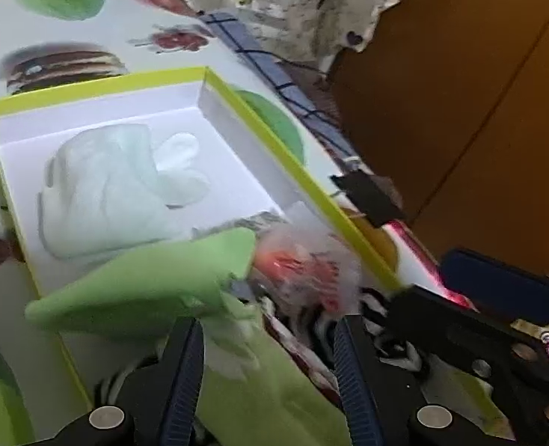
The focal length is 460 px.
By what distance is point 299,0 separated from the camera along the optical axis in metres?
0.84

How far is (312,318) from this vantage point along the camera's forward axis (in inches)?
7.98

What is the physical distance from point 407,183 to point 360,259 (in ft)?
2.85

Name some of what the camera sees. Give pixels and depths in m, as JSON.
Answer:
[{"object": "green cloth", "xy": [148, 286], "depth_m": 0.152}]

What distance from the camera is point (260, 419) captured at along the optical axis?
151mm

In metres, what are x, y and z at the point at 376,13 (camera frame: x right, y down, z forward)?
(0.209, -0.424, 0.851)

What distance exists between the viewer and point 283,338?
0.603 feet

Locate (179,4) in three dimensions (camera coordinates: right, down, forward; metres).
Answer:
(-0.097, -0.223, 0.428)

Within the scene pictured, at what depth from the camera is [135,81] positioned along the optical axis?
0.904 ft

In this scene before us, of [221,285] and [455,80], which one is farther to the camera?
[455,80]

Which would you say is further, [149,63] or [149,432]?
[149,63]

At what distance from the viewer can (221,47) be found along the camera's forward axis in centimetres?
39.3

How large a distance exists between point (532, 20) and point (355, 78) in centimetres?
45.9

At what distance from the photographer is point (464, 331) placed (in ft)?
0.44

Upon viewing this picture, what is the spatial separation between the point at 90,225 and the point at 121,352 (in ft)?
0.19

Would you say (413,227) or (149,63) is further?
(413,227)

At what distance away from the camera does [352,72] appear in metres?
1.06

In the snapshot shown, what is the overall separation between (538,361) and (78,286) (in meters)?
0.15
